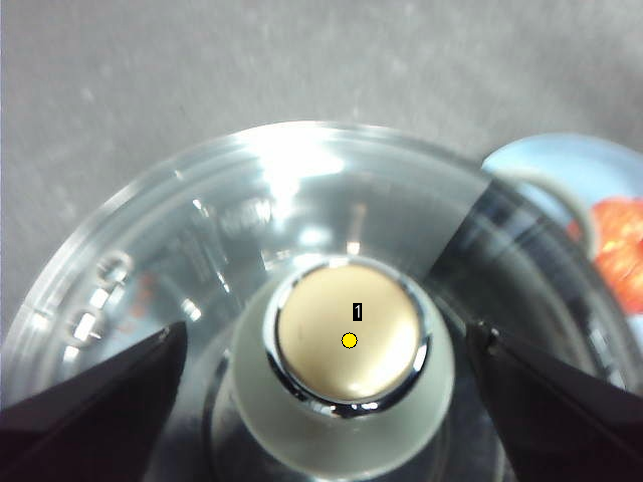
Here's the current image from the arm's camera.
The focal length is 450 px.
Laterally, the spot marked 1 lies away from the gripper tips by 0.006 m to the right.
